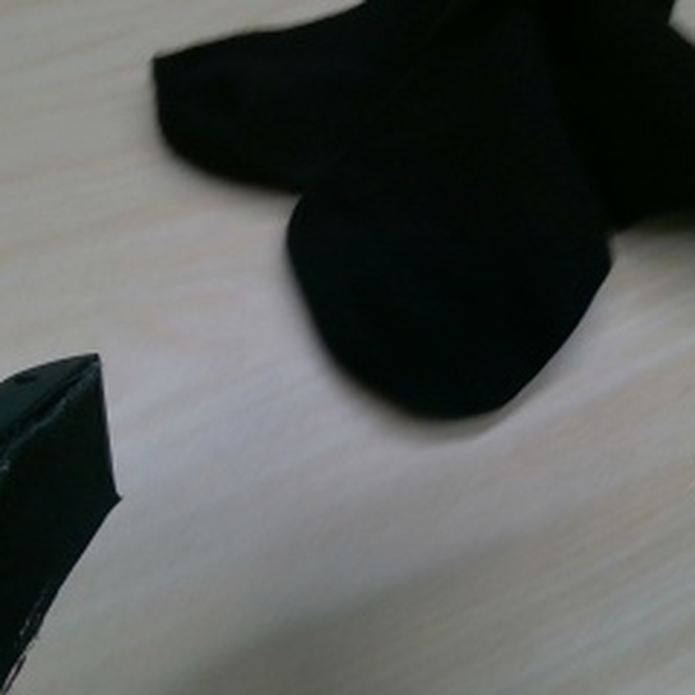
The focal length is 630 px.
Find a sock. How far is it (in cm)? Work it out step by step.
Pixel: (447, 236)
Edge pixels: (361, 130), (587, 302)
Size in pixels = sqrt((587 - 361)**2 + (302 - 130)**2) = 284 px
Physical size ~ 9.2 cm
Depth = focal length * physical size / size in pixels = 630 * 9.2 / 284 = 20.4 cm
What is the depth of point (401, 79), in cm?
22.6
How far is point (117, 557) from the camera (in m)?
0.143
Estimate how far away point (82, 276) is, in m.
0.178
